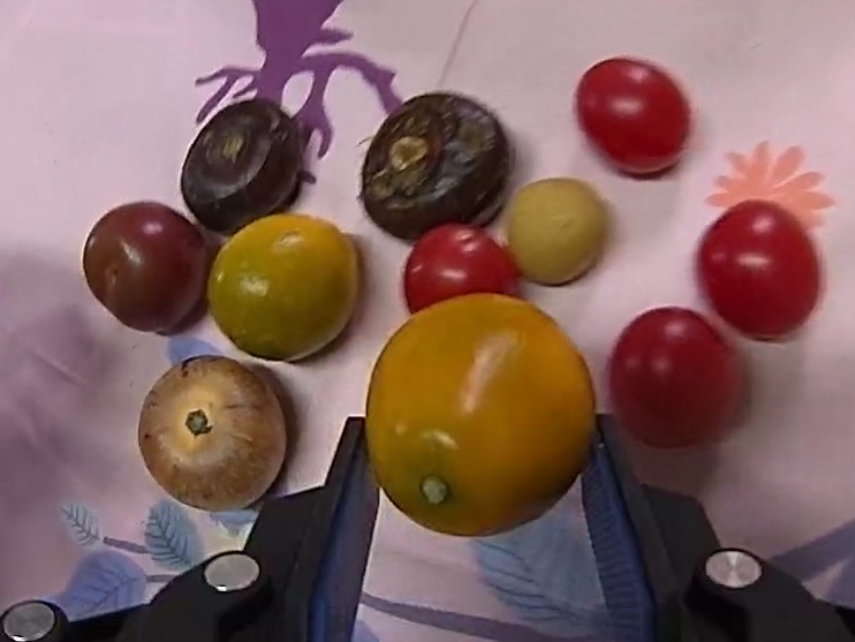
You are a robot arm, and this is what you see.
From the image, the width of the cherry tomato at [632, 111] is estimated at 3.3cm.
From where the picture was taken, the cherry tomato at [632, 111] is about 17.7cm away.
